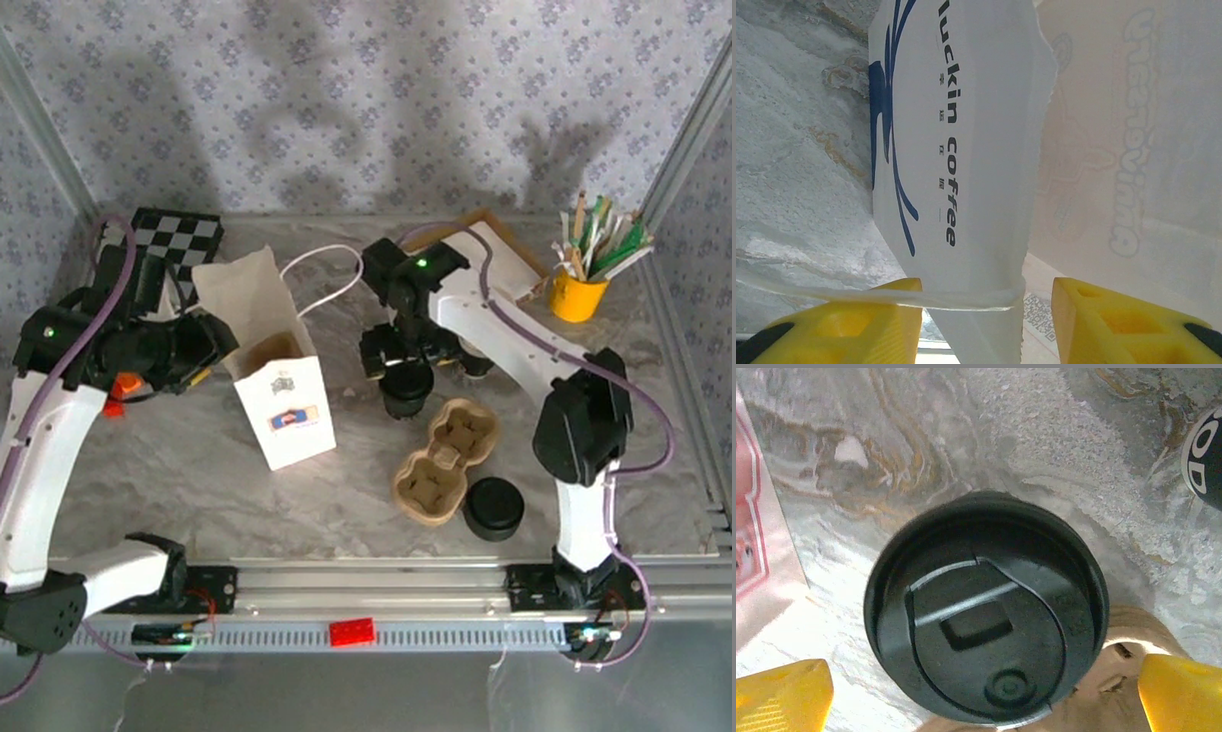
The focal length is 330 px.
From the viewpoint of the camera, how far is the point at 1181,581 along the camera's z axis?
23.0 centimetres

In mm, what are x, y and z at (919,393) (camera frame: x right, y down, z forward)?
(-35, -93, 194)

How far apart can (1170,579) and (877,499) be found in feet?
0.685

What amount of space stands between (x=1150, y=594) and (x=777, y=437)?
0.271m

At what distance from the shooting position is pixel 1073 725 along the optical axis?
212mm

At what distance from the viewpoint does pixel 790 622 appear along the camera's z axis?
0.252 m

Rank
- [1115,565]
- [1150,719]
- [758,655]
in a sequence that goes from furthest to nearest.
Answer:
1. [758,655]
2. [1115,565]
3. [1150,719]

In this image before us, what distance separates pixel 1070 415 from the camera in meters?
0.196

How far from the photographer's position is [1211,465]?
0.542 feet

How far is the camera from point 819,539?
0.228 m

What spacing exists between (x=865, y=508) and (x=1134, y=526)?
0.179 metres

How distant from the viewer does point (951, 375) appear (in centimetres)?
19.0

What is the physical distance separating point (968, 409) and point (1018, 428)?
0.032 meters

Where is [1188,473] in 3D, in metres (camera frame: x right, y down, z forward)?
(0.124, -0.046, 0.192)

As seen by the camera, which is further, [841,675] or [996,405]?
[841,675]

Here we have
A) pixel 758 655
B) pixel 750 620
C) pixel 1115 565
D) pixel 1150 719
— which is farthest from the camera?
pixel 758 655

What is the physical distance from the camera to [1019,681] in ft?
0.359

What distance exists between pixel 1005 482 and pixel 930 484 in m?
0.048

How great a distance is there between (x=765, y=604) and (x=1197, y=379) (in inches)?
11.34

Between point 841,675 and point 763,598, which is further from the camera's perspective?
point 841,675

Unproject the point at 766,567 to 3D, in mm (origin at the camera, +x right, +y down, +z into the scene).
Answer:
(-131, 11, 204)

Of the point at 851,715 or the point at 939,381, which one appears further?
the point at 851,715

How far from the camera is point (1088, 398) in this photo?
0.631ft
